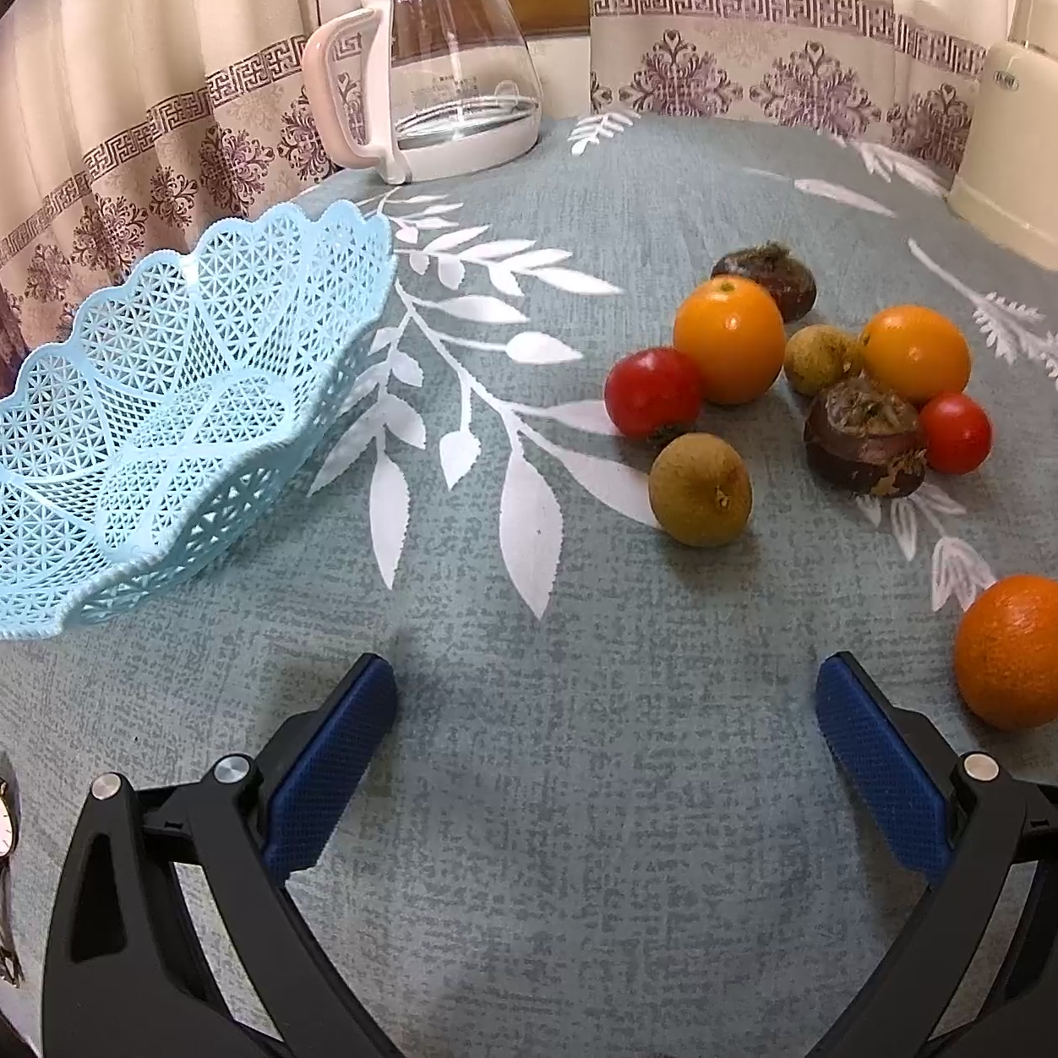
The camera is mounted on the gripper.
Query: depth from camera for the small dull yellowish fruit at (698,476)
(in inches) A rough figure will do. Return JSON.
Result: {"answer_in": 5}
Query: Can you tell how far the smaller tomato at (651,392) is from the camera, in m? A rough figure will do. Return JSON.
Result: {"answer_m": 0.14}
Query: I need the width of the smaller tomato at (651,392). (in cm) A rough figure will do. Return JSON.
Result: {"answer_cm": 3}
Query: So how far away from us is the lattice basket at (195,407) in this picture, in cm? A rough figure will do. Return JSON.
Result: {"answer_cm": 17}
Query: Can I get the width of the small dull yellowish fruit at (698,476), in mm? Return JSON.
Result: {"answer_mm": 25}
